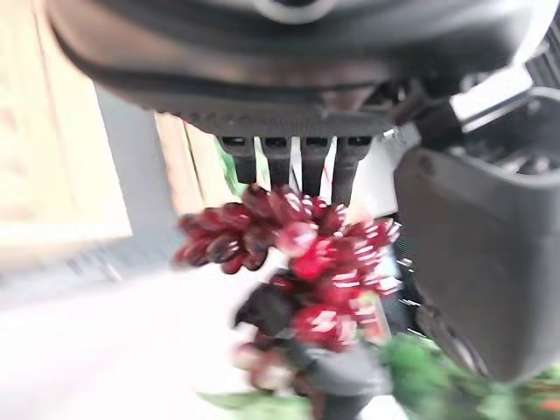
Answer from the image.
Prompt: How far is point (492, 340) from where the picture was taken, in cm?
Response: Depth: 6.8 cm.

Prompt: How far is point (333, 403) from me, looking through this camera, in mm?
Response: Estimated at 220 mm.

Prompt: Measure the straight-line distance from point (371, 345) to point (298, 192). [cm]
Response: They're about 15.7 cm apart.

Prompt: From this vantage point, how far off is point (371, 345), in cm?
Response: Its depth is about 23.4 cm.

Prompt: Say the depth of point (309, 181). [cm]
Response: 16.0 cm from the camera.

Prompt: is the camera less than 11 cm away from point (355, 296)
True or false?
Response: False

